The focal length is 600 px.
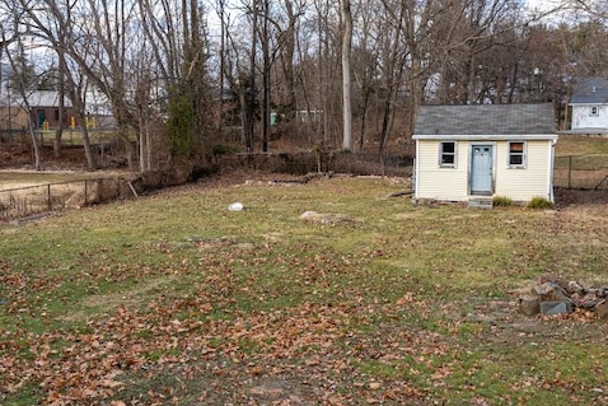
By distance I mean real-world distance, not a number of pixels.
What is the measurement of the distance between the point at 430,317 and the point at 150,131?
22739 millimetres

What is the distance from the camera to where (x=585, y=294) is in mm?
9044

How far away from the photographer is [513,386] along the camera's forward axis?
6262 mm

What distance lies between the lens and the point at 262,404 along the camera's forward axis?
5.99 meters

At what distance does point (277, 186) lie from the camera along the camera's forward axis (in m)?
26.7

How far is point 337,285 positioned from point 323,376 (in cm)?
375

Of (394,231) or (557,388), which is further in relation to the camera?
(394,231)

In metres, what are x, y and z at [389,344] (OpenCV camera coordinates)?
(1.09, 1.79, 7.64)

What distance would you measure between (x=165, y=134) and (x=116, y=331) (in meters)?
21.5

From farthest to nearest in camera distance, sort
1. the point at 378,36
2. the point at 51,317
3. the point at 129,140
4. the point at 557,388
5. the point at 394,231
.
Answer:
the point at 378,36 → the point at 129,140 → the point at 394,231 → the point at 51,317 → the point at 557,388

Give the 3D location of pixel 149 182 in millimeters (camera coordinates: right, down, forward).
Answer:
(-6377, -838, 24955)

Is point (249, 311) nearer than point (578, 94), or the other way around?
point (249, 311)

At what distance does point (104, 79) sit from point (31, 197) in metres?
13.0

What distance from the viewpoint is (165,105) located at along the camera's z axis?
2931 centimetres

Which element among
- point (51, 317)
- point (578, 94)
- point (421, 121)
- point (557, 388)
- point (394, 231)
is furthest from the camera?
point (578, 94)

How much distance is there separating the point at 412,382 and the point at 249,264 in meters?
5.98

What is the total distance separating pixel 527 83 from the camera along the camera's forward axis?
206 feet

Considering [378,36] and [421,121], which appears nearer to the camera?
[421,121]

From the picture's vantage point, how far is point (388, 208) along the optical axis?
65.2 ft

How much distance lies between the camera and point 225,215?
1819 centimetres

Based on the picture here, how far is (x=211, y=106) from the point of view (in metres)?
33.4

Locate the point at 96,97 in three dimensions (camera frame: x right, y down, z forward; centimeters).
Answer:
(-1448, -734, 4218)

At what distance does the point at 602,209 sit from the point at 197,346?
16.7 m
